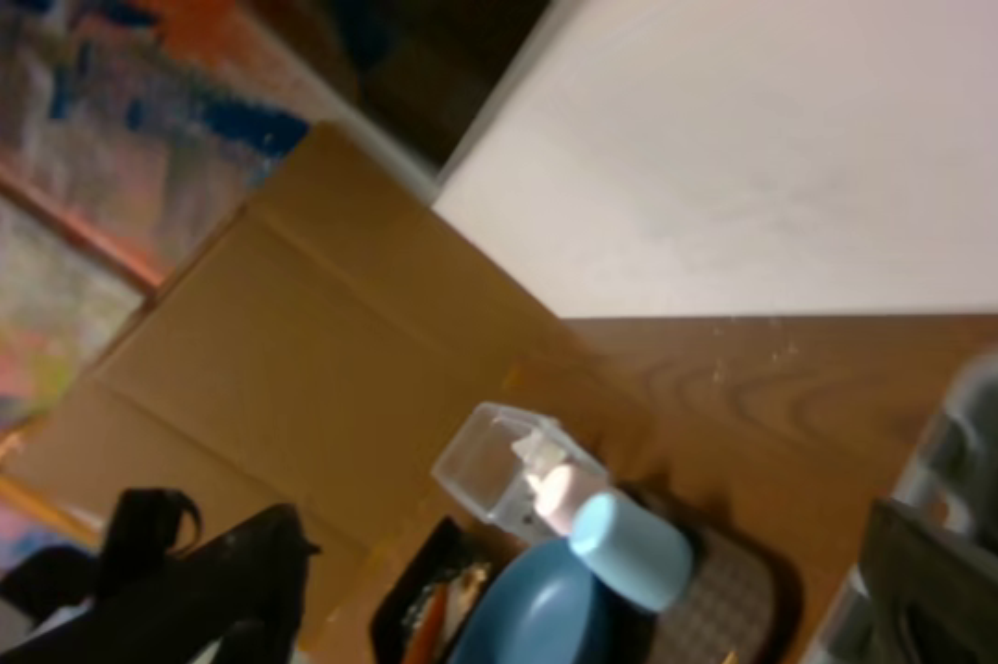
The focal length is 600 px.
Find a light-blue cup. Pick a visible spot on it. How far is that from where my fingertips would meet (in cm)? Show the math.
Where the fingertips would meet: pixel (583, 550), depth ≈ 9.5 cm
Light-blue cup: pixel (630, 546), depth ≈ 47.3 cm
Ahead = object depth − fingertip depth = 47.3 − 9.5 = 37.8 cm
Right of the fingertips ≈ 3.6 cm
Down from the fingertips ≈ 13.6 cm
Distance = √(ahead² + right² + down²) = √(37.8² + 3.6² + 13.6²) = 40.3 cm
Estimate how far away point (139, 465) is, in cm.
104.2
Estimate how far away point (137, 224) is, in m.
1.030
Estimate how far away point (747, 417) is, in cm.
57.2
